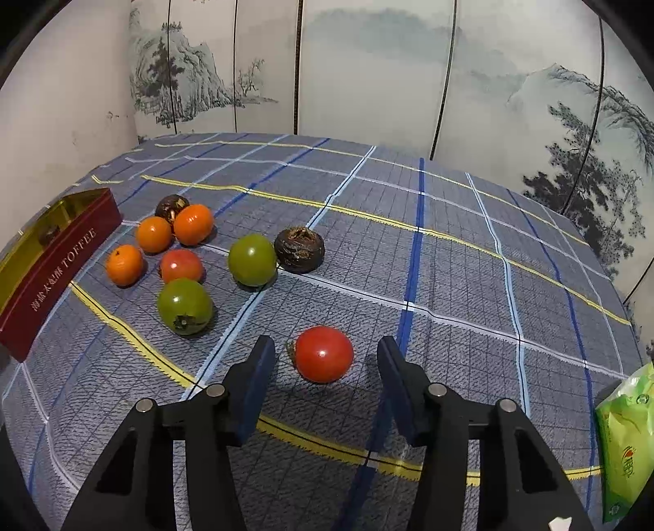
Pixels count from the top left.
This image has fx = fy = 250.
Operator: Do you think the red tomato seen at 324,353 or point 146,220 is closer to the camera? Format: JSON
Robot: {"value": "red tomato seen at 324,353"}
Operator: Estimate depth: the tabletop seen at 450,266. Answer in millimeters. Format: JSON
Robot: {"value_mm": 215}
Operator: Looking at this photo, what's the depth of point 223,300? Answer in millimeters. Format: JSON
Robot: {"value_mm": 171}
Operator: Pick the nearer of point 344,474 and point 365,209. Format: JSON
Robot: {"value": "point 344,474"}
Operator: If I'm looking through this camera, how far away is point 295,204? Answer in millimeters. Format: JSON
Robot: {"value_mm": 273}
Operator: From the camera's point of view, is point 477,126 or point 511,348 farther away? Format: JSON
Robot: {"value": "point 477,126"}
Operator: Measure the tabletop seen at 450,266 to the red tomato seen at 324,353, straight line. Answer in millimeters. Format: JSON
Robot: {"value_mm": 159}
